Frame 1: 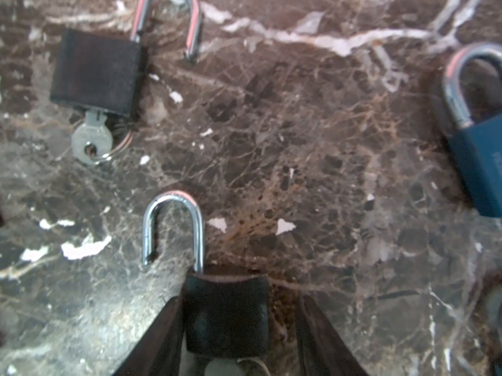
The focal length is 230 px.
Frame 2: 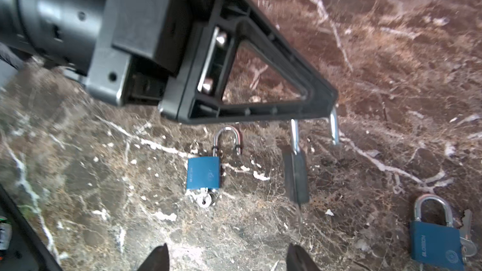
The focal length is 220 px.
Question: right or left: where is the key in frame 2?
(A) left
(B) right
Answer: B

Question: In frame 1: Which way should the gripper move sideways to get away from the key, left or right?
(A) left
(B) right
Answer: B

